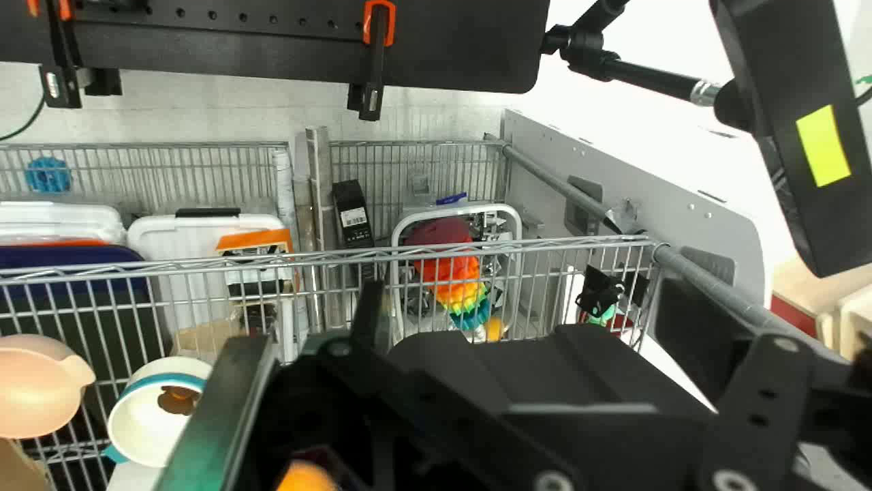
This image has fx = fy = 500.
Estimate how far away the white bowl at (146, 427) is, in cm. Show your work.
Real size ≈ 12.8 cm
Edge pixels: (128, 459), (178, 356)
Apparent size = √((178 − 128)² + (459 − 356)²) = 114 px
Depth = focal length × real size ÷ apparent size = 500 × 12.8 ÷ 114 = 56.1 cm
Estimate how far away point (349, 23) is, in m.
0.598
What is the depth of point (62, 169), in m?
1.058
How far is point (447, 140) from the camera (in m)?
1.206
